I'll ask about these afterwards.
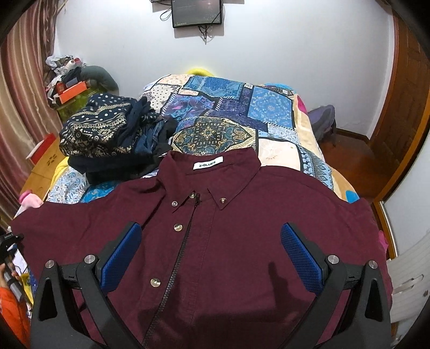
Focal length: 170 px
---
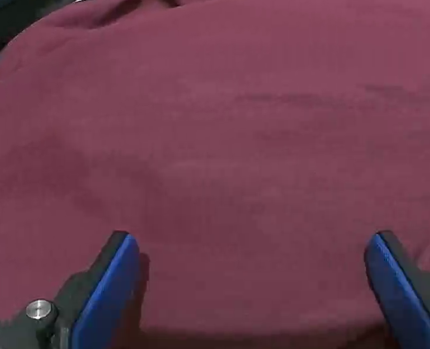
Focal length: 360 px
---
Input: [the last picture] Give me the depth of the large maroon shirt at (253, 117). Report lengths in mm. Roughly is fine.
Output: Roughly 162 millimetres
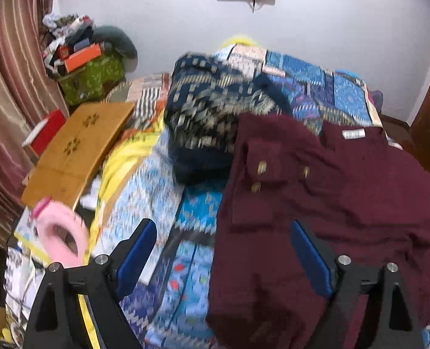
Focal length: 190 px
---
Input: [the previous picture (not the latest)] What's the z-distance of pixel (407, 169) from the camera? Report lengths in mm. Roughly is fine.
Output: Roughly 131 millimetres
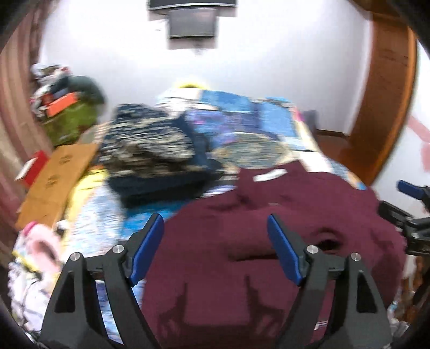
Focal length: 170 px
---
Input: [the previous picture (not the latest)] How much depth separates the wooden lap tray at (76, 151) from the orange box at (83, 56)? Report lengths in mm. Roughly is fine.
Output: Roughly 336 millimetres
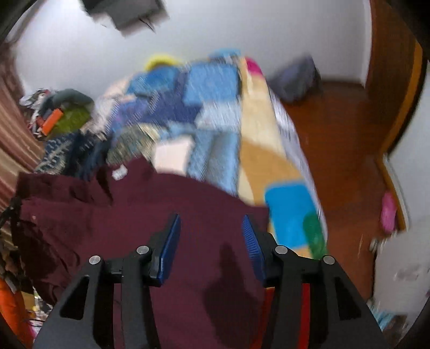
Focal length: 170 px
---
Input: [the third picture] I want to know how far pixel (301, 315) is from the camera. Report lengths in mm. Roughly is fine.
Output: Roughly 155 millimetres
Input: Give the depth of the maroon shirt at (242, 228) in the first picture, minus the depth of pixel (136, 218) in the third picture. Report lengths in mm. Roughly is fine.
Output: -102 millimetres
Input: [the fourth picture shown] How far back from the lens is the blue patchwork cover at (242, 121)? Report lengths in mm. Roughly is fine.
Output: Roughly 683 millimetres
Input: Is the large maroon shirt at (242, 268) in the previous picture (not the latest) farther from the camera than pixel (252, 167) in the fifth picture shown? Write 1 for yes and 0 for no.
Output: 0
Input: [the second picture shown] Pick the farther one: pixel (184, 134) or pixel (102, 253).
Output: Pixel (184, 134)
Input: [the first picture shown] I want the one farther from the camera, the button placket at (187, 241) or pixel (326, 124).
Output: Pixel (326, 124)
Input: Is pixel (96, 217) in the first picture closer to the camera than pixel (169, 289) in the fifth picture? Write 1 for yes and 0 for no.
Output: 0
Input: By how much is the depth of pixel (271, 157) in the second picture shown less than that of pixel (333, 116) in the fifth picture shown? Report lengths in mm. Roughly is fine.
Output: 819 millimetres
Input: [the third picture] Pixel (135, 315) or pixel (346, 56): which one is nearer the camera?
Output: Pixel (135, 315)
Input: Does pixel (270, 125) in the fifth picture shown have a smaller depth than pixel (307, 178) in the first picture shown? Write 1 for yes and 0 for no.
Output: 0
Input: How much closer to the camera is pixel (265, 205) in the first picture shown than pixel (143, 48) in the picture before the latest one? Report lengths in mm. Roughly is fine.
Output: 804 millimetres
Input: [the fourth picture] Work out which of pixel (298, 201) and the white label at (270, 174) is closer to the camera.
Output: Pixel (298, 201)
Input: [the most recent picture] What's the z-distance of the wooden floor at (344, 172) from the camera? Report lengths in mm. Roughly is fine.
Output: Roughly 747 millimetres
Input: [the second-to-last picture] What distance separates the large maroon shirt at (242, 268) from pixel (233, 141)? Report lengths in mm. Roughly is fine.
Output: Roughly 351 millimetres
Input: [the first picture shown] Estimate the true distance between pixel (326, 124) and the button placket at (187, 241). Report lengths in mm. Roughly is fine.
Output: Roughly 1493 millimetres
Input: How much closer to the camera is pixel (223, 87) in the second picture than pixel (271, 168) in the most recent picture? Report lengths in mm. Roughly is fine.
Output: 98 millimetres
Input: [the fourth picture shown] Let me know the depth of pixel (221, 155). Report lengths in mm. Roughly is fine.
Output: Roughly 465 millimetres
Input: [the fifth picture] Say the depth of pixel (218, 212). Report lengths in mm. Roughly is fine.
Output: Roughly 226 millimetres
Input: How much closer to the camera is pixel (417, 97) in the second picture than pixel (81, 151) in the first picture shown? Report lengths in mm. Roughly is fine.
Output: 150 millimetres
